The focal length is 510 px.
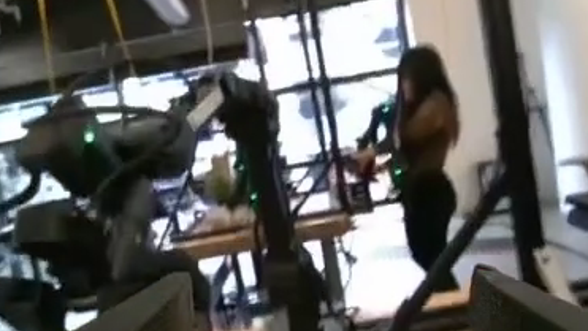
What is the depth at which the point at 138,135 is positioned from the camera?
0.476 meters

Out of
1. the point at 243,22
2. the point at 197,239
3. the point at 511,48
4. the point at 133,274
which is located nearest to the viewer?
the point at 133,274

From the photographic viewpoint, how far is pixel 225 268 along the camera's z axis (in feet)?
9.675

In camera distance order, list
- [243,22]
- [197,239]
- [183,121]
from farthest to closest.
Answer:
[243,22] → [197,239] → [183,121]

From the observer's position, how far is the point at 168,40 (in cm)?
428.7

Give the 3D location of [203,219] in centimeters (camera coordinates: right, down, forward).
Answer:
(-42.1, 25.2, 236.0)

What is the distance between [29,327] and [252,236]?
61.71 inches

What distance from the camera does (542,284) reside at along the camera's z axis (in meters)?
0.779

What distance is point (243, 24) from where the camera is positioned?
14.264 feet

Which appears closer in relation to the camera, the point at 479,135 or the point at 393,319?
the point at 393,319

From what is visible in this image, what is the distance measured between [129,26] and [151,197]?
164.10 inches

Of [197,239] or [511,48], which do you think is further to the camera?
[197,239]

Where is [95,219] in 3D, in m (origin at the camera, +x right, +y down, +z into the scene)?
(-0.159, 0.043, 0.404)

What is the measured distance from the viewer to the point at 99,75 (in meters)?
4.203

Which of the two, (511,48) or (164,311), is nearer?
(164,311)

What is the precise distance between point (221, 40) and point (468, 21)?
1961mm

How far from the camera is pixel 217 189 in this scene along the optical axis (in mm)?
2640

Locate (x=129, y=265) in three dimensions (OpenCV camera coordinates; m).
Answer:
(-0.132, 0.080, 0.402)

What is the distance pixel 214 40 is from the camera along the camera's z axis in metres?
4.320

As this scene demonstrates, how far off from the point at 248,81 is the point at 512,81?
38.8 cm

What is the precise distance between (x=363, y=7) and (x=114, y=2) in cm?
202.4

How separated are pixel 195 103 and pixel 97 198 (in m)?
0.207

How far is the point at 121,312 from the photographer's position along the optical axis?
0.268 feet
